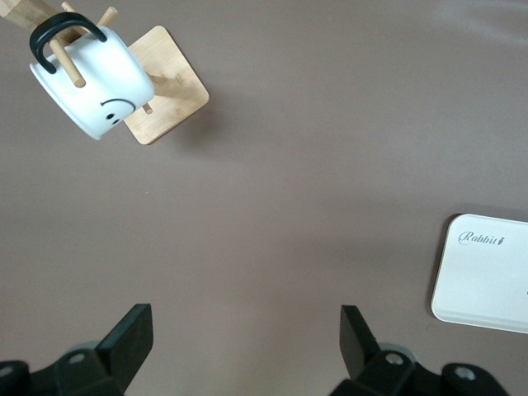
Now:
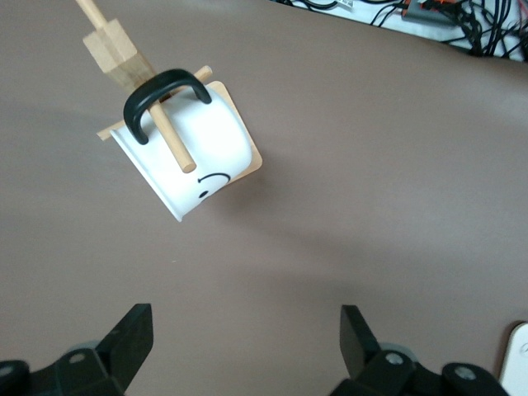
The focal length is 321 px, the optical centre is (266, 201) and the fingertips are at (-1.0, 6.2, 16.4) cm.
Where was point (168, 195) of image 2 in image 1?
[79, 117]
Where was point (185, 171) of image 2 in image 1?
[76, 85]
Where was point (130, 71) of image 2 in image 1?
[26, 14]
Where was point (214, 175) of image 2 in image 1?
[116, 100]
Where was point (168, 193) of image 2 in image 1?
[79, 115]
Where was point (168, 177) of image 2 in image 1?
[75, 101]
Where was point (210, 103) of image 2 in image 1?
[106, 41]
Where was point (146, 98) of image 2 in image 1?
[43, 35]
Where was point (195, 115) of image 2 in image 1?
[95, 51]
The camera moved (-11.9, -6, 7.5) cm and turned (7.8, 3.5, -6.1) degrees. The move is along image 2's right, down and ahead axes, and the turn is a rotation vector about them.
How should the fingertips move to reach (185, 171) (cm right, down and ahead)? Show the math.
Match in image 1: (76, 85)
Lens distortion: small
Corrected for the turn = (76, 85) rotated by (-7.8, -3.5, 6.1) degrees = (69, 109)
Disparity in x = 69 − 185 = -116 px
Pixels from centre = 69 − 266 = -197 px
Depth = (focal length × move right − pixels from centre × move ahead) ÷ disparity = (321 × (-11.9) − (-197) × 7.5) ÷ (-116) = (-3819.9 − (-1477.5)) ÷ (-116) = -2342.4 ÷ (-116) = 20.2 cm
Right of the camera = (x − centre x) × depth ÷ focal length = (185 − 266) × 20.2 ÷ 321 = -5.1 cm
Down from the camera = (y − centre y) × depth ÷ focal length = (171 − 201) × 20.2 ÷ 321 = -1.9 cm
From the fingertips = (right, down, depth) − fingertips = (-5.1, -1.9, 20.2) − (-1.0, 6.2, 16.4) = (-4.1, -8.1, 3.8) cm
Between the fingers? no
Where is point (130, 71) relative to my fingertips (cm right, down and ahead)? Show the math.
Match in image 1: (26, 14)
Lens distortion: small
Corrected for the turn = (26, 14) rotated by (-7.8, -3.5, 6.1) degrees = (32, 38)
Disparity in x = 32 − 130 = -98 px
Pixels from centre = 32 − 266 = -234 px
Depth = (focal length × move right − pixels from centre × move ahead) ÷ disparity = (321 × (-11.9) − (-234) × 7.5) ÷ (-98) = (-3819.9 − (-1755)) ÷ (-98) = -2064.9 ÷ (-98) = 21.1 cm
Right of the camera = (x − centre x) × depth ÷ focal length = (130 − 266) × 21.1 ÷ 321 = -8.9 cm
Down from the camera = (y − centre y) × depth ÷ focal length = (71 − 201) × 21.1 ÷ 321 = -8.5 cm
From the fingertips = (right, down, depth) − fingertips = (-8.9, -8.5, 21.1) − (-1.0, 6.2, 16.4) = (-7.9, -14.7, 4.7) cm
Between the fingers? no
